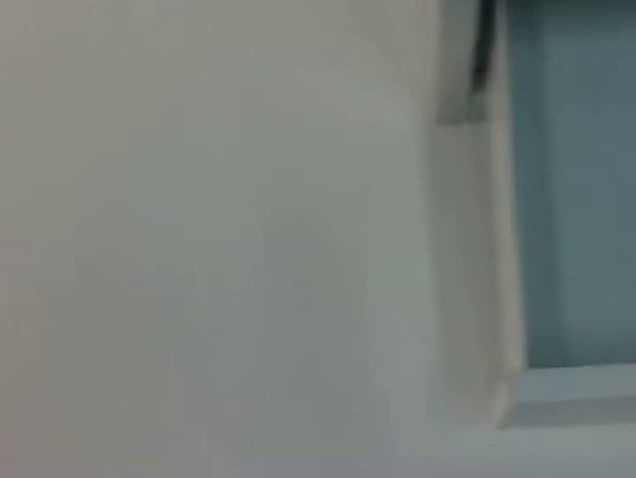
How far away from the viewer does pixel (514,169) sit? 44.6 centimetres
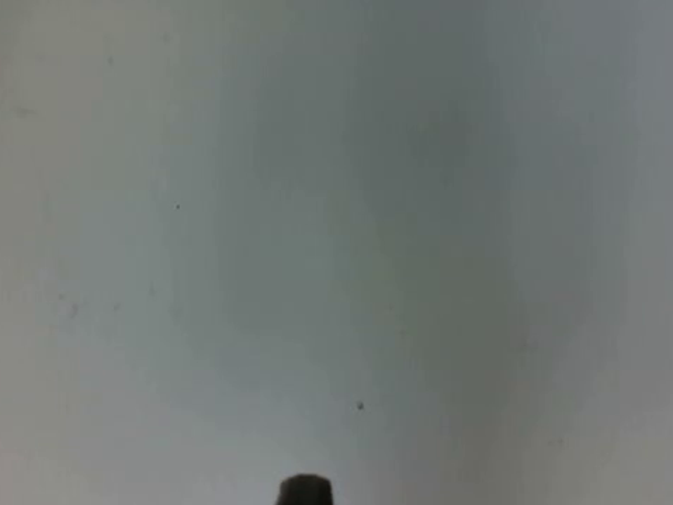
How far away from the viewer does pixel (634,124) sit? 33.6 centimetres
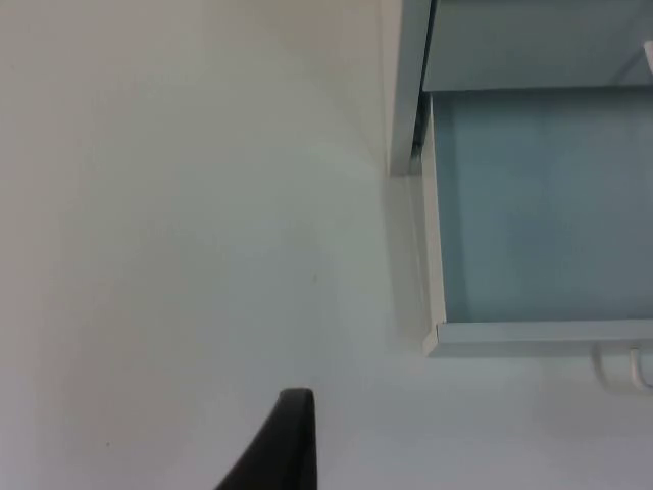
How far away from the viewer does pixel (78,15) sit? 58.1 centimetres
